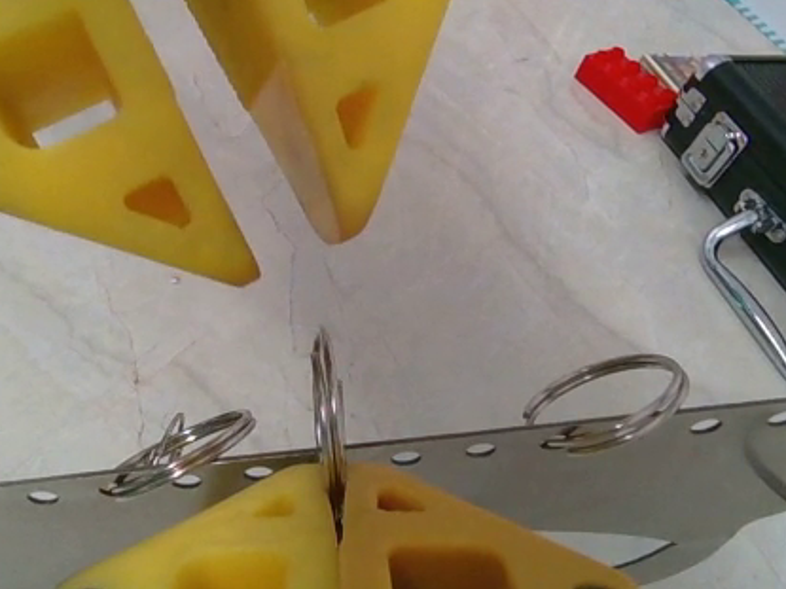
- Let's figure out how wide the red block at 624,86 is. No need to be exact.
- About 36 millimetres across.
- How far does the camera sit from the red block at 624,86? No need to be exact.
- The depth is 489 millimetres.
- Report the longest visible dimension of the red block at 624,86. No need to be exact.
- 65 millimetres.
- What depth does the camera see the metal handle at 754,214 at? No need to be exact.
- Somewhere near 404 millimetres.
